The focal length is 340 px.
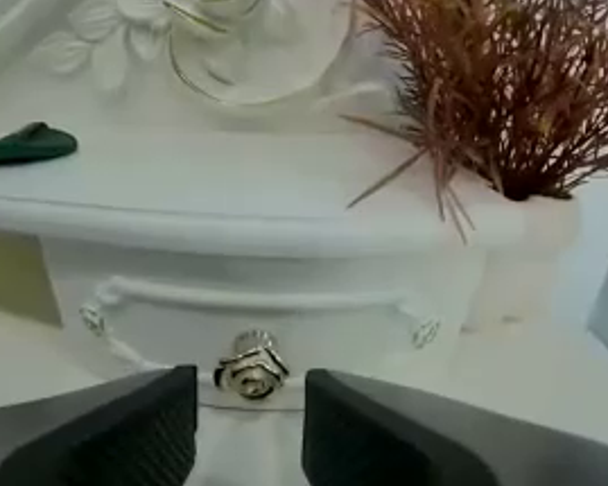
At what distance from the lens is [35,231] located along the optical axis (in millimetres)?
99

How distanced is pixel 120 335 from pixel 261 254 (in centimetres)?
7.2

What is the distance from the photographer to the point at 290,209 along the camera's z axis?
10.2 centimetres

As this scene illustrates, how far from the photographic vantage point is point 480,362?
171 mm

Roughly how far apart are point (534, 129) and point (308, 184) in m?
0.107

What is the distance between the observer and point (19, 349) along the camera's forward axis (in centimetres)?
14.1

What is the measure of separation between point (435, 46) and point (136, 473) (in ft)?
0.612

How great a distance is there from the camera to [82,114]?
19.1 cm

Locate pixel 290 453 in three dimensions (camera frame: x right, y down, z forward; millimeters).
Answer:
(-4, 81, 123)

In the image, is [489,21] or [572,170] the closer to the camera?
[489,21]

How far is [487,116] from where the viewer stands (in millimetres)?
138

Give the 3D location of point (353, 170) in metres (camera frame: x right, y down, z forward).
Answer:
(0.021, -0.029, 0.137)

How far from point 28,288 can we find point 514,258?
0.290 m

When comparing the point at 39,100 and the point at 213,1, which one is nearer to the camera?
the point at 213,1

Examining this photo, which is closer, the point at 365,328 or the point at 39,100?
the point at 365,328

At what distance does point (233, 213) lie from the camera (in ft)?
0.321

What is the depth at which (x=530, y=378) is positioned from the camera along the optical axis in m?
0.162

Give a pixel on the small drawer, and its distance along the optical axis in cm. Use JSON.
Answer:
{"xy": [150, 313], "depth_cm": 11.8}
